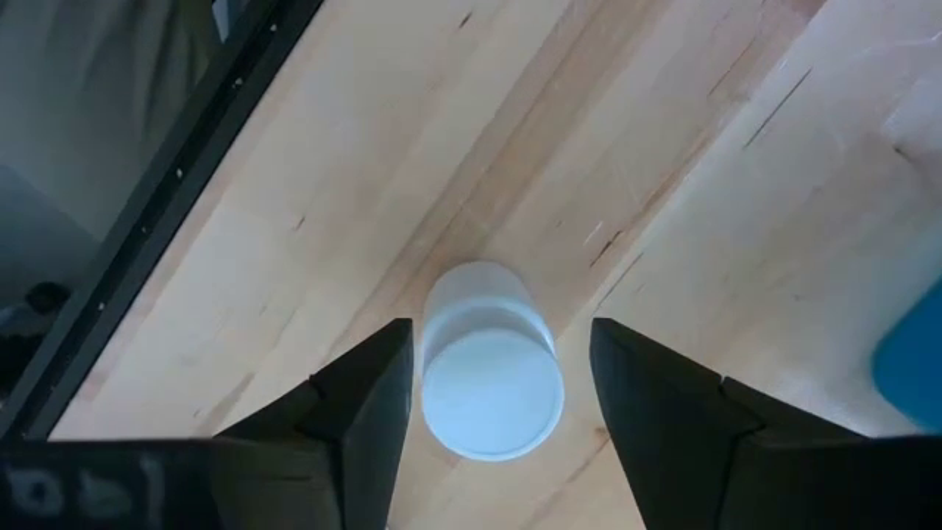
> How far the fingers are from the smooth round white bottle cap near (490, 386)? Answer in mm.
about 11 millimetres
